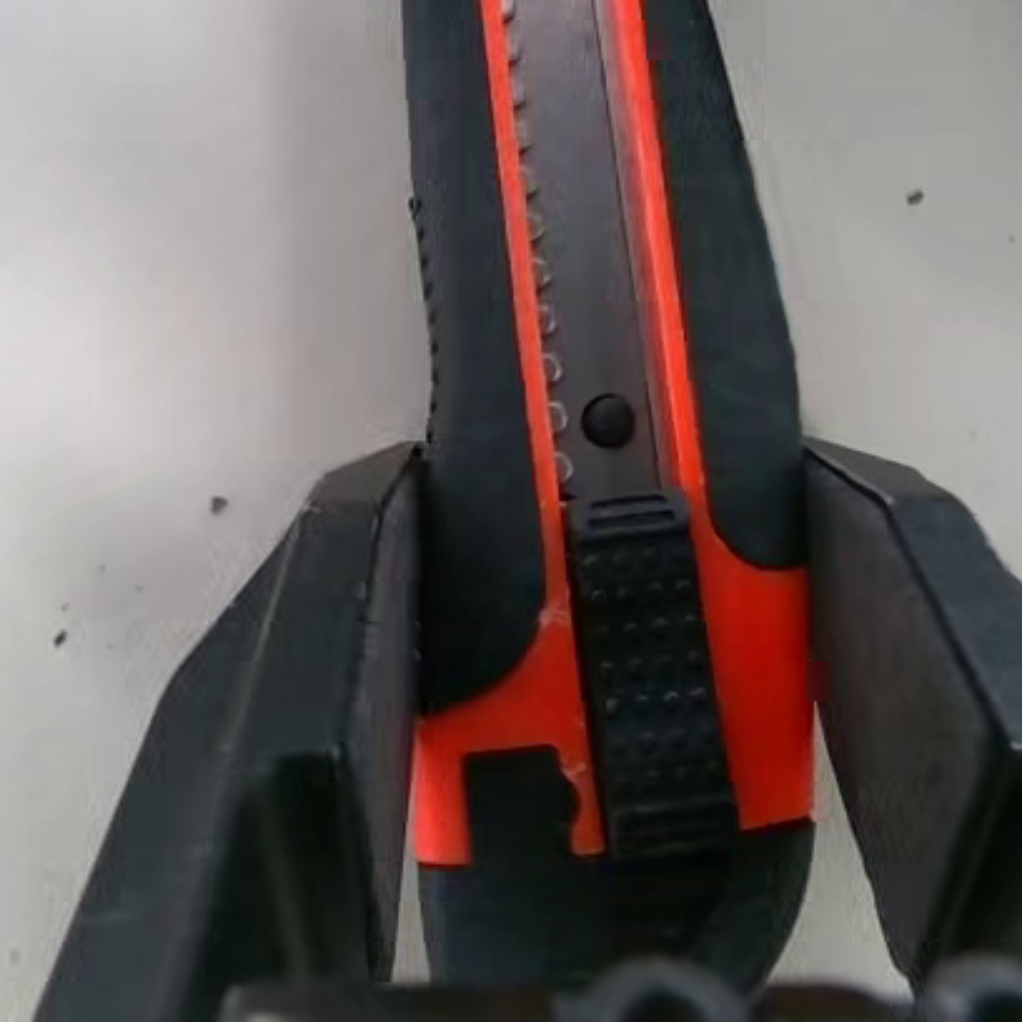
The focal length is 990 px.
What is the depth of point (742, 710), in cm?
8.8
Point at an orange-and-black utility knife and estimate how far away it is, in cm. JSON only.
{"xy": [612, 732], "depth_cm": 8.6}
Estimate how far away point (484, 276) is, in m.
0.094
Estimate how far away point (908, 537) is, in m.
0.074
